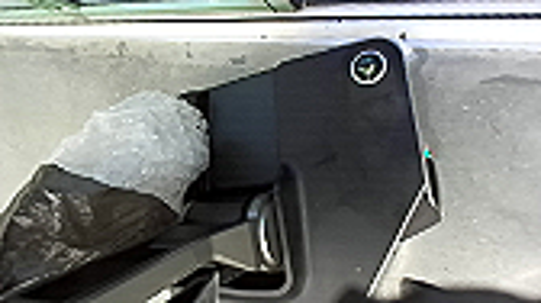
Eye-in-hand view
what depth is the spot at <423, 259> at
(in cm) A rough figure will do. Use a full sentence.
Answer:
The distance between the lens and the spot at <423, 259> is 67 cm.
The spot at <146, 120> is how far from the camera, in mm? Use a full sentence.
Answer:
In this image, the depth of the spot at <146, 120> is roughly 471 mm.
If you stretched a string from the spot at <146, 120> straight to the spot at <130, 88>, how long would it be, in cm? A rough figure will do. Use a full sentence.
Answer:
The real-world distance between the spot at <146, 120> and the spot at <130, 88> is approximately 74 cm.
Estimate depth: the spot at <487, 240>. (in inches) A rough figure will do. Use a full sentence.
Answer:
The spot at <487, 240> sits 25 in from the camera.
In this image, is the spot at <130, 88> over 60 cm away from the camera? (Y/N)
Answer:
Y.
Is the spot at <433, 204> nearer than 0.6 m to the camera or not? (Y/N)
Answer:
Y.
